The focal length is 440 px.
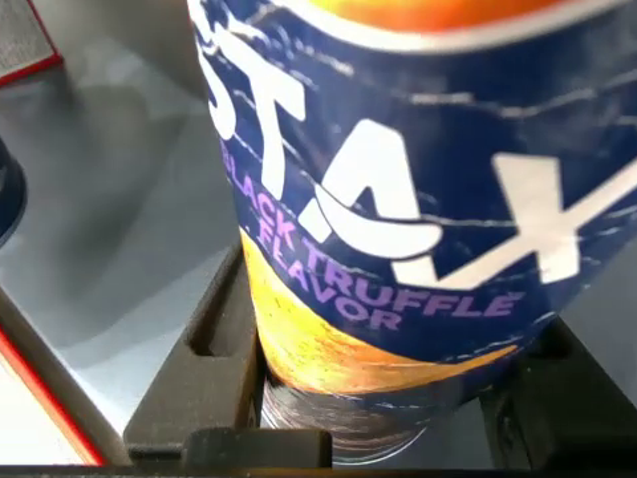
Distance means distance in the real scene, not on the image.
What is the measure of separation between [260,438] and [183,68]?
0.904 ft

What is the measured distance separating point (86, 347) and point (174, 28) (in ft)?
0.778

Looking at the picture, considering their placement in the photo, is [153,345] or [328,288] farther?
[153,345]

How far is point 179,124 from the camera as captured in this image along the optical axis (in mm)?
256

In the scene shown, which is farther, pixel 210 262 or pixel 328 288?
pixel 210 262

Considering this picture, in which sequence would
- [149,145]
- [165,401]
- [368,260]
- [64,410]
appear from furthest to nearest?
[149,145]
[64,410]
[165,401]
[368,260]

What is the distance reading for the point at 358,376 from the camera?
70 millimetres

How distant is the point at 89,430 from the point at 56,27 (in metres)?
0.276

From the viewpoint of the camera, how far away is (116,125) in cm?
25.3

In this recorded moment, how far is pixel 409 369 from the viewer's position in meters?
0.066

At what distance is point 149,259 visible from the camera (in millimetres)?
203

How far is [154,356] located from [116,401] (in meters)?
0.021

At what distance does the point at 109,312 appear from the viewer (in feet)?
0.616

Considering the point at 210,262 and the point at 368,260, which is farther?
the point at 210,262

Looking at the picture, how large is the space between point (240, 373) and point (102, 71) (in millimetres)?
271

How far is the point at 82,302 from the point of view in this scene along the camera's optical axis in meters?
0.190

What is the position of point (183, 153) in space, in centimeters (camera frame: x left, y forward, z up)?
(7.4, 24.2, 4.7)

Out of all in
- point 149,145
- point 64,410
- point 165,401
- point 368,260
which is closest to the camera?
point 368,260

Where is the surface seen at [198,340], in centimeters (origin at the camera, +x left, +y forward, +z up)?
(2.3, 8.6, -2.0)

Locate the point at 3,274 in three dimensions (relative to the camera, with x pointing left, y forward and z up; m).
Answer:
(0.141, 0.198, -0.016)

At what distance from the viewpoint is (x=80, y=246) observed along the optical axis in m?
0.206

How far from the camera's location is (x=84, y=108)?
0.854 feet
